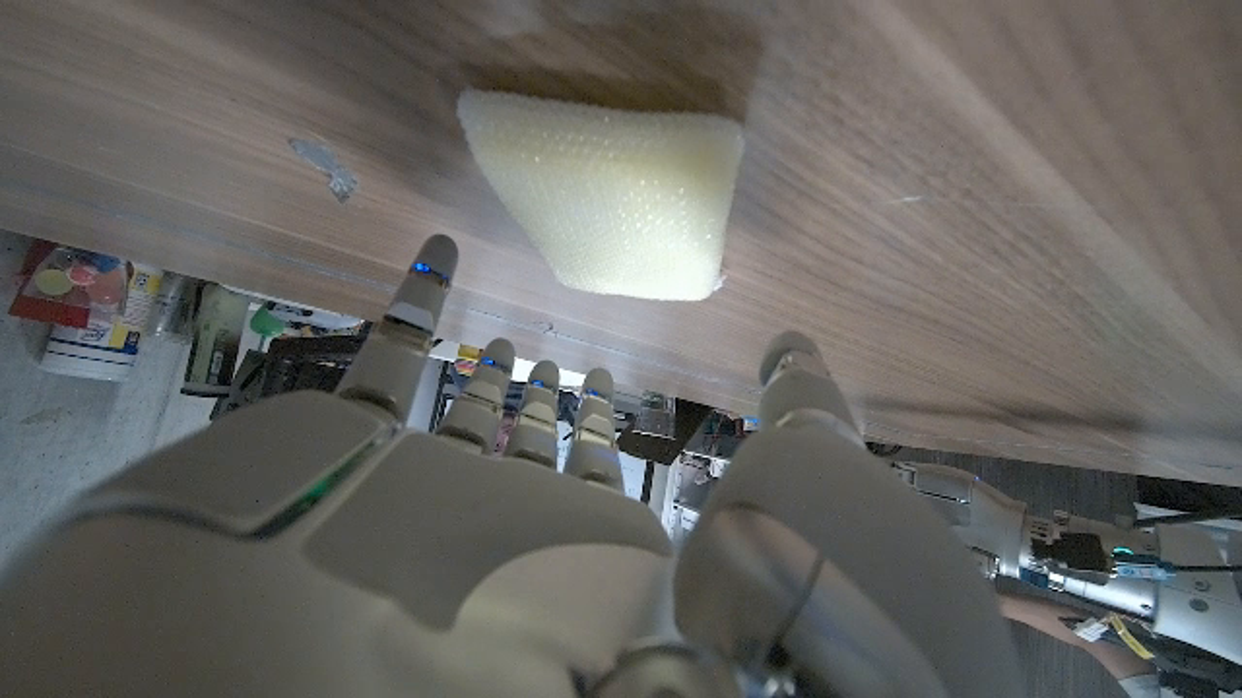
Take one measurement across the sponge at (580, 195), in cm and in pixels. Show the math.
Actual span: about 6.9 cm
Edges: (494, 187), (726, 211)
Span in pixels = sqrt((726 - 494)^2 + (211 - 187)^2) = 233 px
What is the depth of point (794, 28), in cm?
8.2
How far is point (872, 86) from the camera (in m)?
0.091
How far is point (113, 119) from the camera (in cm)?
16.9
